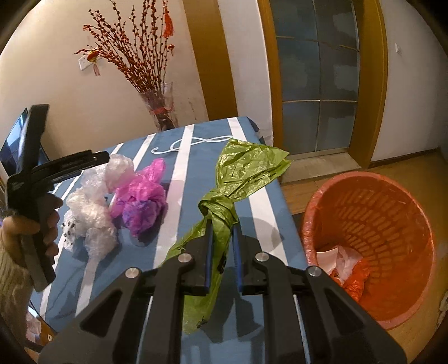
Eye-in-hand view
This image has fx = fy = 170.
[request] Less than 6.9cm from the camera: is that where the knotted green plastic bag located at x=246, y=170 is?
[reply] no
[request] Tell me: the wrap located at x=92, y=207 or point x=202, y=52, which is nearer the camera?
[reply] the wrap located at x=92, y=207
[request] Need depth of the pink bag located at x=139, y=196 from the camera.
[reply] 20.5cm
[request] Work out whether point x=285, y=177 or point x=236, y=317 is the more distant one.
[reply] point x=285, y=177
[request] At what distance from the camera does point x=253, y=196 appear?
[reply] 25.1cm
